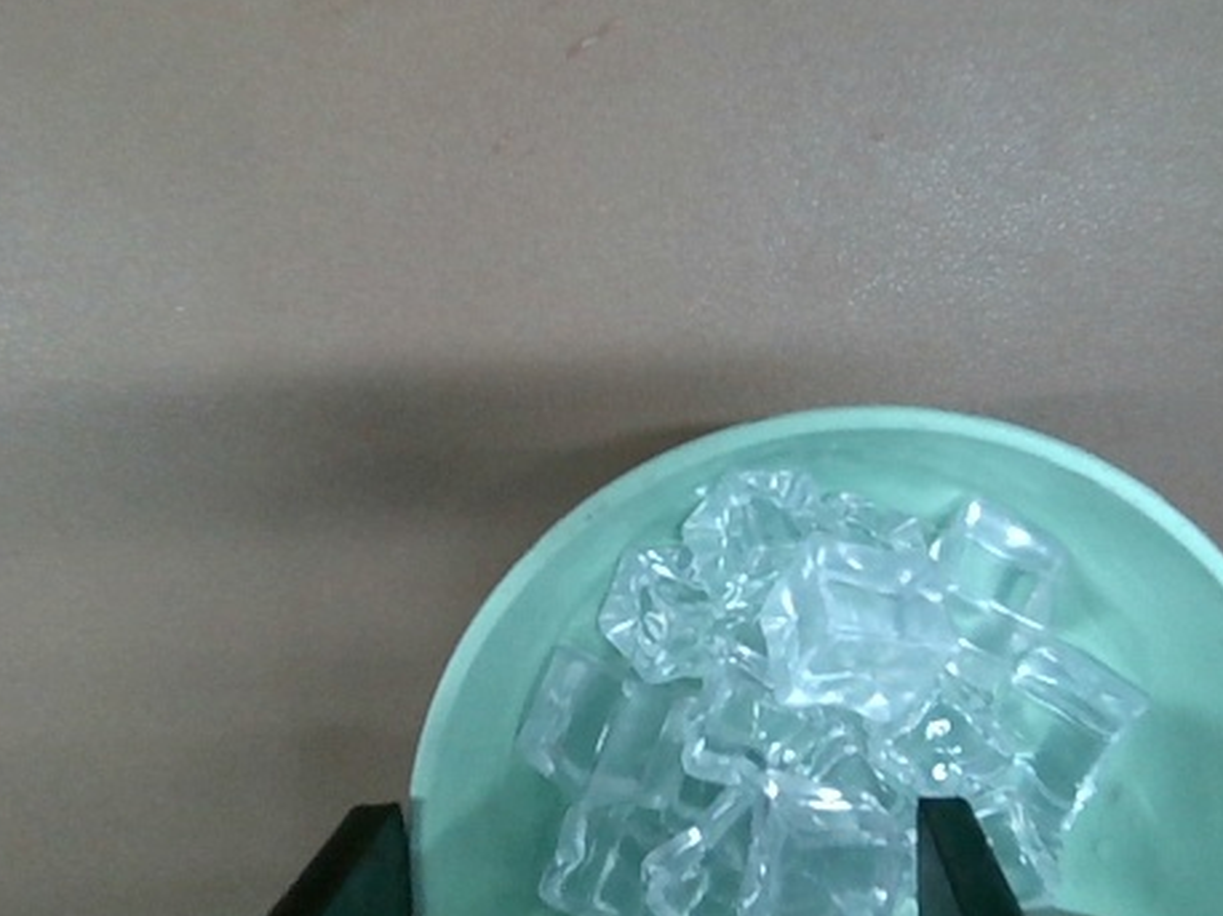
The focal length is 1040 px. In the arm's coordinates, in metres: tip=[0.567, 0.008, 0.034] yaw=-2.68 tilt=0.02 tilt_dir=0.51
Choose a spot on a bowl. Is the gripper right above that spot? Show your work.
Bowl: pixel (1197, 847)
Where the gripper would land: (671, 790)
Gap right in the picture ≈ 0.087 m
Gap up in the picture ≈ -0.007 m
Picture right, in the arm's axes = (cos(yaw), sin(yaw)) = (cos(-2.68), sin(-2.68)) = (-0.895, -0.445)
Picture up, in the arm's axes = (-sin(yaw), cos(yaw)) = (0.445, -0.895)
Move = gap right × picture right + gap up × picture up = 0.087 × (-0.895, -0.445) + (-0.007) × (0.445, -0.895) = (-0.081, -0.032) m
Goal = tip + move = (0.567, 0.008) + (-0.081, -0.032) = (0.486, -0.024) m
Length of the move = √((-0.081)² + (-0.032)²) = 0.087 m
Lined up (within 0.02 m)? 0.087 ≥ 0.02, so no
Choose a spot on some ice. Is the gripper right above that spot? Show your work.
Ice: pixel (853, 620)
Where the gripper would land: (671, 790)
Gap right in the picture ≈ 0.031 m
Gap up in the picture ≈ 0.030 m
Picture right, in the arm's axes = (cos(yaw), sin(yaw)) = (cos(-2.68), sin(-2.68)) = (-0.895, -0.445)
Picture up, in the arm's axes = (-sin(yaw), cos(yaw)) = (0.445, -0.895)
Move = gap right × picture right + gap up × picture up = 0.031 × (-0.895, -0.445) + 0.030 × (0.445, -0.895) = (-0.014, -0.041) m
Goal = tip + move = (0.567, 0.008) + (-0.014, -0.041) = (0.553, -0.033) m
Length of the move = √((-0.014)² + (-0.041)²) = 0.043 m
Lined up (within 0.02 m)? 0.043 ≥ 0.02, so no
